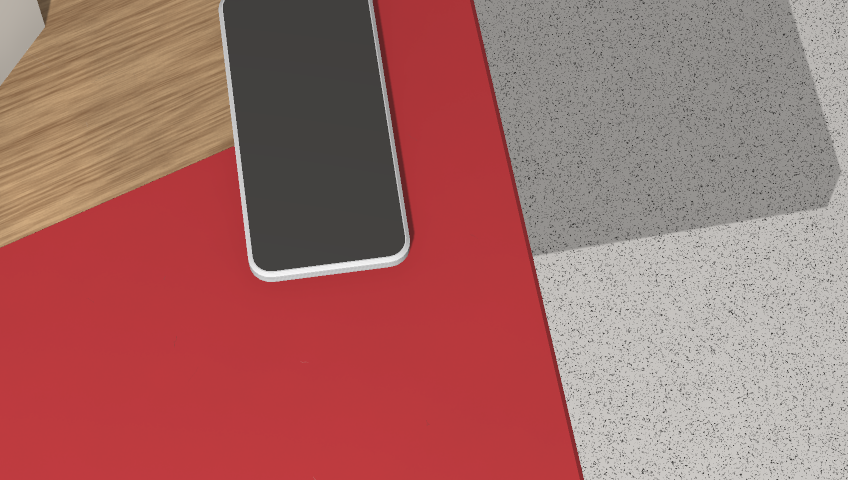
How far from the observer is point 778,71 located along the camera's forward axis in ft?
6.12

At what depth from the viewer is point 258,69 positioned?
87.7cm

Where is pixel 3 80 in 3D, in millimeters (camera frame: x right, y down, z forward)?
(-185, -70, 882)

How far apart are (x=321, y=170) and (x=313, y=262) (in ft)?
0.14

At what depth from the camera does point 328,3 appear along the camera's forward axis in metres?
0.89

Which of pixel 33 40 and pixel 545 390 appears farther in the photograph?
pixel 33 40

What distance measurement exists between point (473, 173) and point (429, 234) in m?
0.04

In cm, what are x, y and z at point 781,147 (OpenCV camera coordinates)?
(32.6, -8.4, 183.1)

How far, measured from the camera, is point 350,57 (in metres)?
0.88

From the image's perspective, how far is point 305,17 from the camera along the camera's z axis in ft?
2.92

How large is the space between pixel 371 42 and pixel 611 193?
37.27 inches

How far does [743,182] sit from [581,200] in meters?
0.15

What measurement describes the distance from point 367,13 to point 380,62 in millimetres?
25

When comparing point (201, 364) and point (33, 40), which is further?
point (33, 40)

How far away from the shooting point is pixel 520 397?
823 mm

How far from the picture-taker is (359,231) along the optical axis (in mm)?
845

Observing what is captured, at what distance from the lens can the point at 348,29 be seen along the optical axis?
0.89m

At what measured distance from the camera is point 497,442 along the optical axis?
2.673ft

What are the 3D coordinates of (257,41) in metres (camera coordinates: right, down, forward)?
(-0.073, -0.087, 0.883)
